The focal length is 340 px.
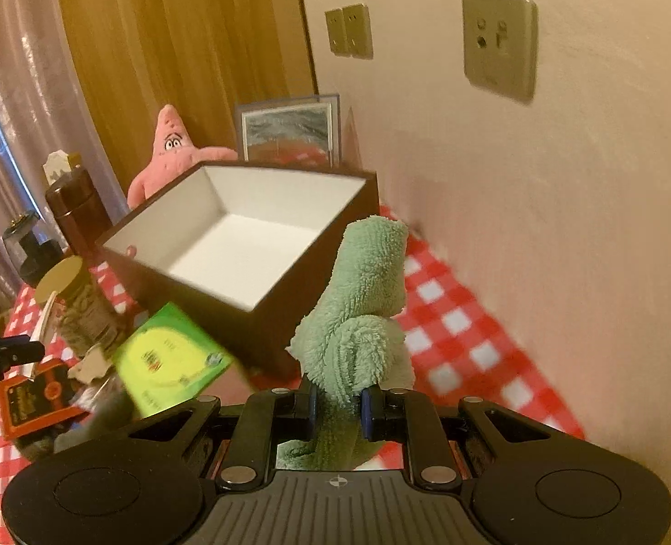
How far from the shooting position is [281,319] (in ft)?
1.001

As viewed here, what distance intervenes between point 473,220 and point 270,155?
0.435 m

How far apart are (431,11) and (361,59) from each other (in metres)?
0.211

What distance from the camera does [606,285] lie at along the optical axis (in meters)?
0.203

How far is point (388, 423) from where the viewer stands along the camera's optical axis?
8.4cm

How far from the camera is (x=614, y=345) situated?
0.662 feet

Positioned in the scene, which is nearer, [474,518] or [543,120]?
[474,518]

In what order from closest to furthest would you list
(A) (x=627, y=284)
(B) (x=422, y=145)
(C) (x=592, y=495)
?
1. (C) (x=592, y=495)
2. (A) (x=627, y=284)
3. (B) (x=422, y=145)

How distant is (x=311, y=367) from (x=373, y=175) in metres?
0.345

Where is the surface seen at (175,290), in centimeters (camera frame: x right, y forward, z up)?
(-16.7, 32.9, -1.7)

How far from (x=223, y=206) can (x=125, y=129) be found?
0.317 metres

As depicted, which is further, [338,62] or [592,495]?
[338,62]

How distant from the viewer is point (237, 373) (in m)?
0.288

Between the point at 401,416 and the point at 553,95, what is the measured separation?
0.253m

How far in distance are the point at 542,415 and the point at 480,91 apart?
317mm

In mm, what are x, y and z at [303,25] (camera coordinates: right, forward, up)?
(-71, 611, 550)

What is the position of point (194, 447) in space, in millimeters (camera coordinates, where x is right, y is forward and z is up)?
(-32, 64, -38)

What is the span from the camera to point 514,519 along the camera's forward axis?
0.039 m

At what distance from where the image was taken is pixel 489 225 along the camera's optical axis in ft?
1.103

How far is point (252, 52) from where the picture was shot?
0.616 m

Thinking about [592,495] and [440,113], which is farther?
[440,113]

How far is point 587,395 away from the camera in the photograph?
9.42 inches

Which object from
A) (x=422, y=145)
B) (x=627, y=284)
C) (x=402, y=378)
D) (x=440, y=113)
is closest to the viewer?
(x=402, y=378)
